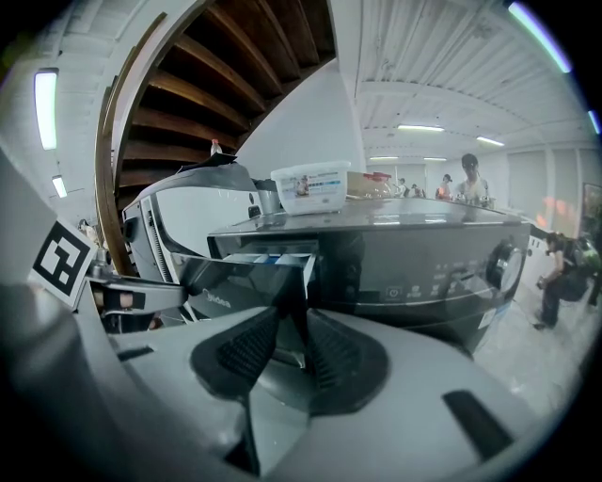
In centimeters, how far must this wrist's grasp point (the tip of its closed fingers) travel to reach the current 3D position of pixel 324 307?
8.6

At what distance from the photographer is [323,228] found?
0.153m

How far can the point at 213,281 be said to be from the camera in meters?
0.124

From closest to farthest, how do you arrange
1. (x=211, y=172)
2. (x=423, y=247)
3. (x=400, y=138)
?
(x=423, y=247), (x=211, y=172), (x=400, y=138)

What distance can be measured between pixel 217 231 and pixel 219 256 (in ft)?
0.158

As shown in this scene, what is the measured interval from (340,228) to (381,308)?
11.0 cm

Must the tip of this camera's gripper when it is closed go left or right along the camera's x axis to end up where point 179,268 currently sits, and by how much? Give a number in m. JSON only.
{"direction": "left", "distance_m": 0.133}

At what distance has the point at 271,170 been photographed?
147.2 centimetres

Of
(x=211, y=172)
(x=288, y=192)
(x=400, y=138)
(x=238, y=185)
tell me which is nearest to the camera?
(x=288, y=192)

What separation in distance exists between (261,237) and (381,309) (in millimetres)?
176

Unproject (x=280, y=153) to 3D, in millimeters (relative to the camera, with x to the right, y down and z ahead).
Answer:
(-160, -947, 1398)

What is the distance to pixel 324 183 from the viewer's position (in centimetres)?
26.1

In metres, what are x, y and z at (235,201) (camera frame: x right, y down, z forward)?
(-0.223, -0.146, 0.496)

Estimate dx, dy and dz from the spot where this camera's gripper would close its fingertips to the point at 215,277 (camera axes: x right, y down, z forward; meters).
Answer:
(-0.068, -0.019, 0.015)

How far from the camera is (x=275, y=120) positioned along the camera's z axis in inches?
49.65

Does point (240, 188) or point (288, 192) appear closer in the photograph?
point (288, 192)

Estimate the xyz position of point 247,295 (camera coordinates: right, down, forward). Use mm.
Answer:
(-41, 46, 113)

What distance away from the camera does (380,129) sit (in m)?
2.749

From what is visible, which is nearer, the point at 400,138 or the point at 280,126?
the point at 280,126

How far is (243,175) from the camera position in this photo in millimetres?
586

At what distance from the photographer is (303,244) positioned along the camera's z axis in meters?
0.164

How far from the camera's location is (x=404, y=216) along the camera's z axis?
15.1cm

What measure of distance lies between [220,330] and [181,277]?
0.131m

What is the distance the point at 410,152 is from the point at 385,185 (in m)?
4.339

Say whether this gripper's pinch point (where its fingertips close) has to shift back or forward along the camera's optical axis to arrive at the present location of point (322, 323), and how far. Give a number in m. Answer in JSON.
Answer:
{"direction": "back", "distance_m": 0.023}

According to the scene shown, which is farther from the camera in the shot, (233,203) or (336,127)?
(336,127)

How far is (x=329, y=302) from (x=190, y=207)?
483 millimetres
